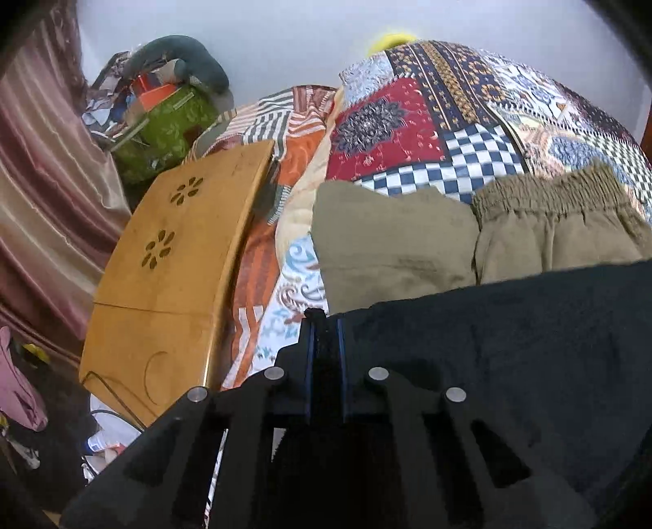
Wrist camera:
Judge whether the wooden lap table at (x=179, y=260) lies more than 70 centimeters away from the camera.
No
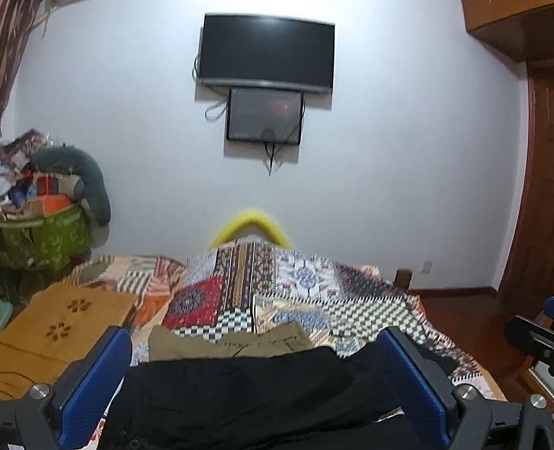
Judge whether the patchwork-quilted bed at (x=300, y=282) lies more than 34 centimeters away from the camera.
Yes
